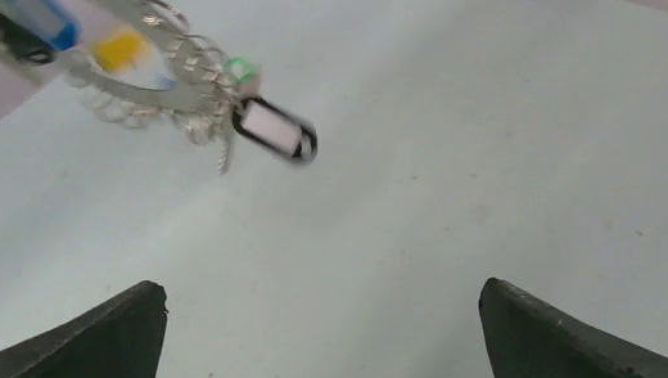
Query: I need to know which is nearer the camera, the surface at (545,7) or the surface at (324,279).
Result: surface at (324,279)
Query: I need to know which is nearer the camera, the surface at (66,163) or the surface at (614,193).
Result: surface at (614,193)
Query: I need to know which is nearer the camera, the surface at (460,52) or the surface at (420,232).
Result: surface at (420,232)
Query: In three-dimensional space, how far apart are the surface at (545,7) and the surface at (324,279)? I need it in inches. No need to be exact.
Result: 14
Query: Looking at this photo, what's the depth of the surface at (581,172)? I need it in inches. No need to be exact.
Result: 17
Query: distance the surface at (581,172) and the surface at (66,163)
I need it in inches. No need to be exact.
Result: 20
